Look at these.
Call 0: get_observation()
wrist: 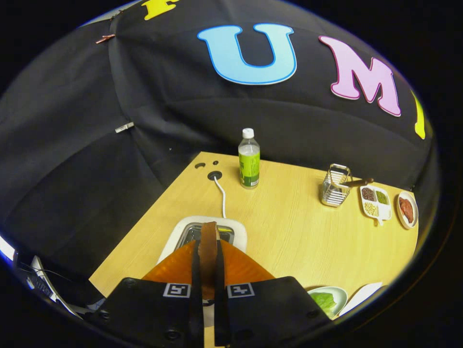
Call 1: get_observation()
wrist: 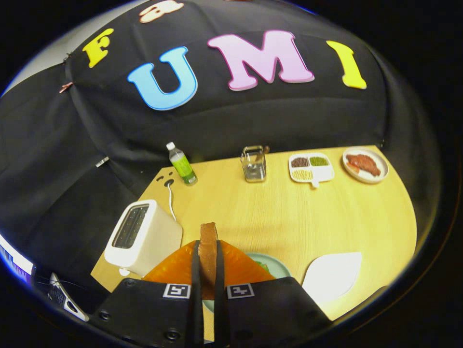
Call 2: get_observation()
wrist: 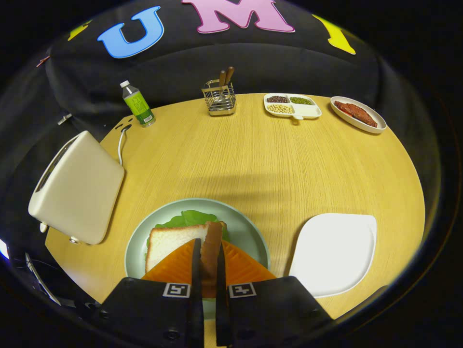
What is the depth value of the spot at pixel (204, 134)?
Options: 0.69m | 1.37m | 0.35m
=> 0.35m
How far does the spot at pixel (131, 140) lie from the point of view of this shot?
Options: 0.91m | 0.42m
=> 0.42m
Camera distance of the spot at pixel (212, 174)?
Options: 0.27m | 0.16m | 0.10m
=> 0.27m
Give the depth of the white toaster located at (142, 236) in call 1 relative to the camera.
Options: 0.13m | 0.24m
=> 0.24m
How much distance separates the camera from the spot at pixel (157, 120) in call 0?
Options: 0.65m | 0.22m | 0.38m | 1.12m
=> 0.65m
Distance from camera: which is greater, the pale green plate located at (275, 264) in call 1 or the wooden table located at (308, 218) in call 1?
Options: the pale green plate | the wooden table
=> the wooden table
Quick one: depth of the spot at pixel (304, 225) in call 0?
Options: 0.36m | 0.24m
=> 0.36m
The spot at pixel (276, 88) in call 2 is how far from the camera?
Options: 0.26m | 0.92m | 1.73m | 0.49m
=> 0.49m
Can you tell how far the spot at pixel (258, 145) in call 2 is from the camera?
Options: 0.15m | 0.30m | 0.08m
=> 0.30m
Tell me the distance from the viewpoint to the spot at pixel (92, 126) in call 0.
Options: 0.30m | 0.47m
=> 0.47m
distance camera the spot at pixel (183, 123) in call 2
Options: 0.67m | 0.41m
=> 0.41m
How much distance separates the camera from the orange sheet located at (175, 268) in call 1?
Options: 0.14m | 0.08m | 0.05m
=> 0.08m
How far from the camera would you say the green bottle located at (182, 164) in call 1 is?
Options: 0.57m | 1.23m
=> 0.57m
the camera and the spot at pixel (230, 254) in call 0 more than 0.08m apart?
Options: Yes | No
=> Yes
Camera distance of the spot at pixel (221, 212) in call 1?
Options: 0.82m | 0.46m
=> 0.46m
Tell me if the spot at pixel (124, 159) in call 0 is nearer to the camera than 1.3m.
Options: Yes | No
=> Yes
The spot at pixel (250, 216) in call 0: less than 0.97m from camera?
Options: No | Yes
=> Yes
